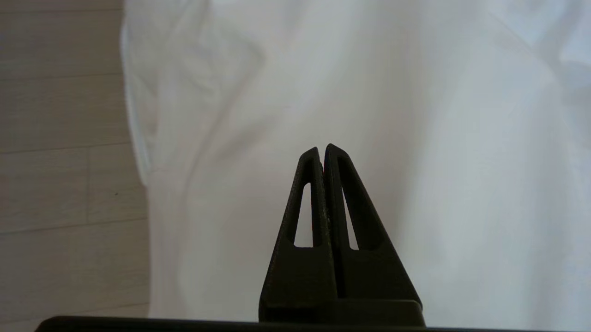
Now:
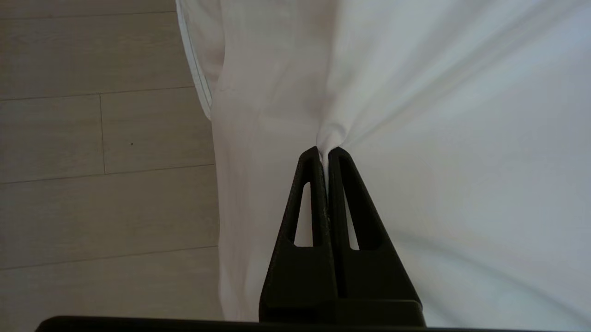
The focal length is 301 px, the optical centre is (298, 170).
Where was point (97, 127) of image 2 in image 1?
[83, 179]
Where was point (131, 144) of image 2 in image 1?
[115, 193]
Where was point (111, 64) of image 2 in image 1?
[100, 120]
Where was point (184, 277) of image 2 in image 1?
out of view
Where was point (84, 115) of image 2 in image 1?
[72, 167]
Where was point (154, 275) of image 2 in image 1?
out of view
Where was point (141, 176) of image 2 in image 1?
[123, 225]
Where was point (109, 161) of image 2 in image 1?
[94, 211]
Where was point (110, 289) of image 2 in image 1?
out of view
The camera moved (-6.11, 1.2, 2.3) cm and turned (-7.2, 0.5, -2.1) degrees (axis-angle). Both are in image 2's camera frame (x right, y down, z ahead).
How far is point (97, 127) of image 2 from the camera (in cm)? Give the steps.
Same point in image 1: (83, 179)
Lens distortion: small
Without the rotation = (83, 179) rotated by (7.2, -0.5, 2.1) degrees = (78, 133)
Parallax in x = 78 - 97 = -19 px
Pixels from centre = 78 - 298 = -220 px
Depth = (focal length * move right - pixels from centre * move ahead) / parallax = (301 * (-6.11) - (-220) * 2.3) / (-19) = (-1839.11 - (-506)) / (-19) = -1333.11 / (-19) = 70.2 cm
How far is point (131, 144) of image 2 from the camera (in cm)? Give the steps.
Same point in image 1: (115, 193)
Lens distortion: small
Without the rotation = (115, 193) rotated by (7.2, -0.5, 2.1) degrees = (111, 148)
Parallax in x = 111 - 131 = -20 px
Pixels from centre = 111 - 298 = -187 px
Depth = (focal length * move right - pixels from centre * move ahead) / parallax = (301 * (-6.11) - (-187) * 2.3) / (-20) = (-1839.11 - (-430.1)) / (-20) = -1409.01 / (-20) = 70.5 cm
